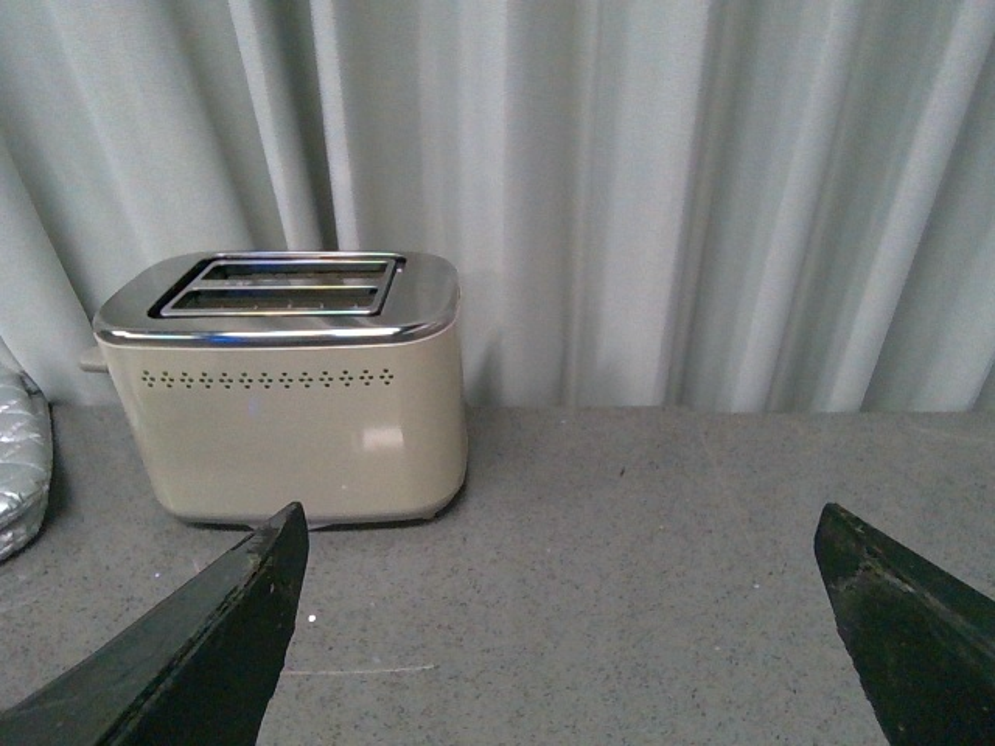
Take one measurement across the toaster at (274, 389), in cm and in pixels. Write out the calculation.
Real size ~ 23.7 cm
Endpoints: (120, 394), (462, 384)
Apparent size = sqrt((462 - 120)**2 + (394 - 384)**2) = 342 px
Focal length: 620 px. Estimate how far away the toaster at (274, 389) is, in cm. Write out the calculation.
Distance = focal length * real size / apparent size = 620 * 23.7 / 342 = 43.0 cm
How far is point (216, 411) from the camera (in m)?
0.424
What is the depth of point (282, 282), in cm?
46.7
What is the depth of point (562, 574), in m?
0.456
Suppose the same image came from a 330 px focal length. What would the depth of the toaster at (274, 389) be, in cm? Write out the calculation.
Distance = focal length * real size / apparent size = 330 * 23.7 / 342 = 22.9 cm
